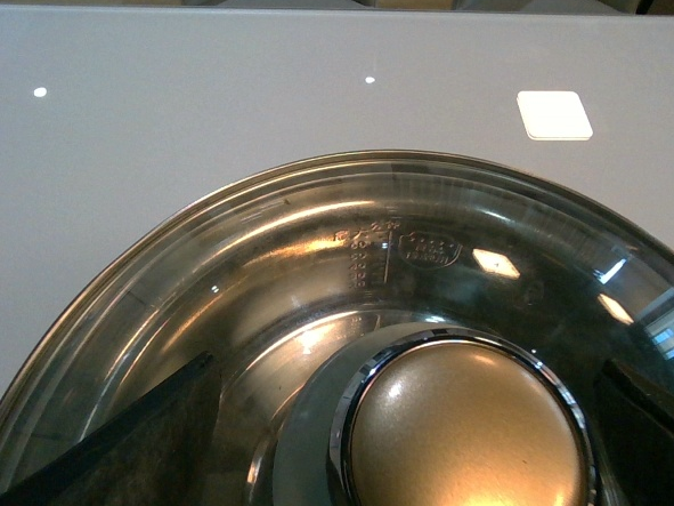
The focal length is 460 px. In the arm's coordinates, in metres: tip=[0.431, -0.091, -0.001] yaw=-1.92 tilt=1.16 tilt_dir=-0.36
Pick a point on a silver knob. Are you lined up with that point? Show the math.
Silver knob: at (468, 446)
Where the gripper would land if lowered straight down: (403, 371)
Offset right in the picture ≈ 0.008 m
Offset up in the picture ≈ -0.021 m
Picture right, in the arm's axes = (cos(yaw), sin(yaw)) = (cos(-1.92), sin(-1.92)) = (-0.342, -0.940)
Picture up, in the arm's axes = (-sin(yaw), cos(yaw)) = (0.940, -0.342)
Move = offset right × picture right + offset up × picture up = 0.008 × (-0.342, -0.940) + (-0.021) × (0.940, -0.342) = (-0.022, 0.000) m
Goal = tip + move = (0.431, -0.091) + (-0.022, 0.000) = (0.409, -0.091) m
Distance to move = √((-0.022)² + 0.000²) = 0.022 m
Lined up (within 0.02 m)? 0.022 ≥ 0.02, so no
